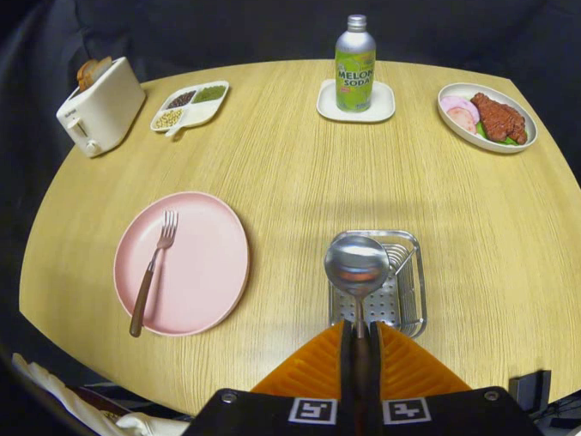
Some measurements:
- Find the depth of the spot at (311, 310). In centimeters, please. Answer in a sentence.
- The spot at (311, 310) appears at a camera distance of 29.3cm.
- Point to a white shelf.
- I can't spot any white shelf.
